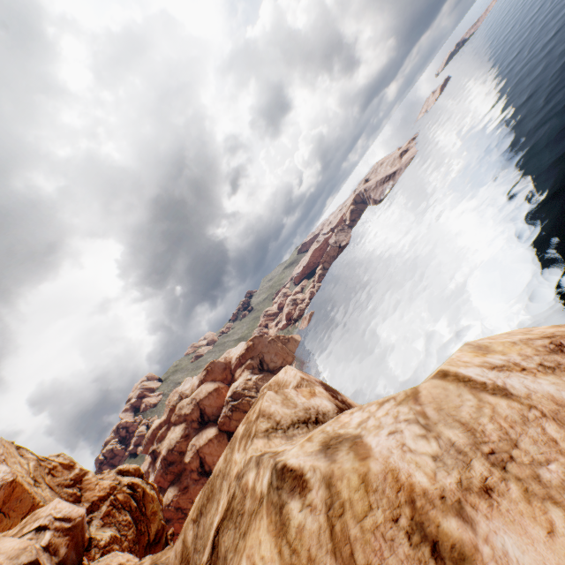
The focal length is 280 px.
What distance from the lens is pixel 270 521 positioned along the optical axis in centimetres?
196

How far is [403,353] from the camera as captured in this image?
52.0 m

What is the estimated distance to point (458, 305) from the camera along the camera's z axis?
4647cm

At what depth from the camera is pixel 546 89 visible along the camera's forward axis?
63.0 meters

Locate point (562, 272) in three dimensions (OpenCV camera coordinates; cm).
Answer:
(3336, -121, 3362)

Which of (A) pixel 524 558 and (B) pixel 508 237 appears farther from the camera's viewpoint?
(B) pixel 508 237

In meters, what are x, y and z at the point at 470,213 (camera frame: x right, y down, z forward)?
(40.18, -14.77, 60.22)

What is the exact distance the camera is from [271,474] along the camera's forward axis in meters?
2.23

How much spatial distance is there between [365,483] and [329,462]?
0.34 metres

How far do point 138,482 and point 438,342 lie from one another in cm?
5060

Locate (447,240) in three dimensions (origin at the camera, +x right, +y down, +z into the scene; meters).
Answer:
(36.37, -9.26, 62.41)

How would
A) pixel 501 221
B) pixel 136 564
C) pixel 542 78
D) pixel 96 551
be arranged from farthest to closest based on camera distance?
pixel 542 78
pixel 501 221
pixel 96 551
pixel 136 564

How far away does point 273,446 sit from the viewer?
3.15m

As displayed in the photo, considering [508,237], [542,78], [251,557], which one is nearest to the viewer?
[251,557]

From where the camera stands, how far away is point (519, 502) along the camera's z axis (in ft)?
4.27

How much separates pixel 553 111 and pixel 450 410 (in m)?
82.2

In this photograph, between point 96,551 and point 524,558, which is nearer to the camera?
point 524,558

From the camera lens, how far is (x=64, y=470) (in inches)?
1446

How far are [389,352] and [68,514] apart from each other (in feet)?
181

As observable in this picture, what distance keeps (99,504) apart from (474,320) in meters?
56.5

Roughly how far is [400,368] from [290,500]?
179 feet

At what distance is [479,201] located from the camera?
59844 mm

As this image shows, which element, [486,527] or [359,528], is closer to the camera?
[486,527]
